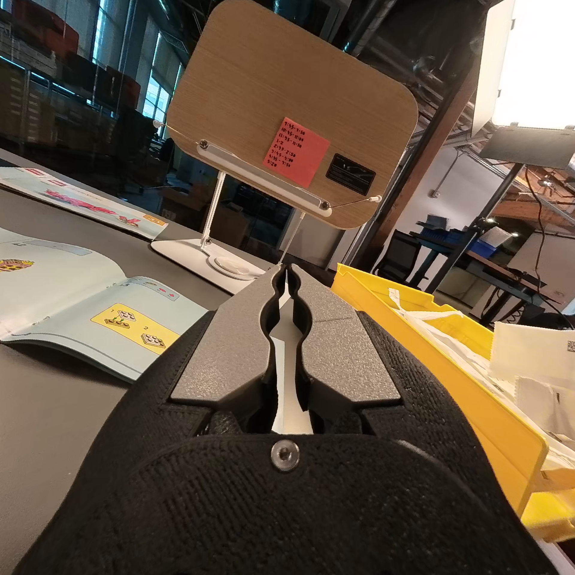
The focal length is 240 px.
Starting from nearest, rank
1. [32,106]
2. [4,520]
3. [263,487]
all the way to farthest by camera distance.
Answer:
[263,487]
[4,520]
[32,106]

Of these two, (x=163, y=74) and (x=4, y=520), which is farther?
(x=163, y=74)

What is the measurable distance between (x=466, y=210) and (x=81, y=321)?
6.236 m

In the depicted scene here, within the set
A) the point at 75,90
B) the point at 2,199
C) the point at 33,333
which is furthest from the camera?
the point at 75,90

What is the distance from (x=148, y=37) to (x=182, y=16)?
0.836 m

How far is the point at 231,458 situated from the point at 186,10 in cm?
619.9

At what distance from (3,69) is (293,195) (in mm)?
3910

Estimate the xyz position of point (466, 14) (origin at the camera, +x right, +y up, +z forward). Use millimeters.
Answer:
(1653, 2529, 2232)

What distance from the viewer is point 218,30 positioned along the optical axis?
0.347 meters

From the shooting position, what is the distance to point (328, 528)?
0.134 feet

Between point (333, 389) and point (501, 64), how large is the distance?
2.627 feet

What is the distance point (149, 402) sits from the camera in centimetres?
6.4

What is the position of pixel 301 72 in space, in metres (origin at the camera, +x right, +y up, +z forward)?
(0.021, 0.318, 0.357)

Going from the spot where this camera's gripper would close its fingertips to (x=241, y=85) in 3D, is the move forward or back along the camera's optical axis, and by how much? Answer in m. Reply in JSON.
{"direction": "forward", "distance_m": 0.201}

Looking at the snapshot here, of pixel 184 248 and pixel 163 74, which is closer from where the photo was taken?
pixel 184 248

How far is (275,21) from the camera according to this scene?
35.0 centimetres

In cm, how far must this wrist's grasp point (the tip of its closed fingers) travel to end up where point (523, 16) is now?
72.4

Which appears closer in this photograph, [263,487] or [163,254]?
[263,487]

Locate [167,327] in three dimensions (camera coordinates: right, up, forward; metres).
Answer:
(-0.109, -0.037, 0.220)

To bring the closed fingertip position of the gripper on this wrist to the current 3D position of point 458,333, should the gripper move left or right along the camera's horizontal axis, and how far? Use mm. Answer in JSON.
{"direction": "right", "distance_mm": 269}

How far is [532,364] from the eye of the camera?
26.9cm

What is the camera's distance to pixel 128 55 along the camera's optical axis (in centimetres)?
416.5

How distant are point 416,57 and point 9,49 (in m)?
4.090

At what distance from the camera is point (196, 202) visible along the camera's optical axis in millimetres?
2726

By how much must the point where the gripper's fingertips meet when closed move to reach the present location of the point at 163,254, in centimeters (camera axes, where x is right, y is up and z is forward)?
(-18.3, 3.6, 20.5)

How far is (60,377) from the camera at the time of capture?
14.8cm

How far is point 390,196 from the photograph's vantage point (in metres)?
2.787
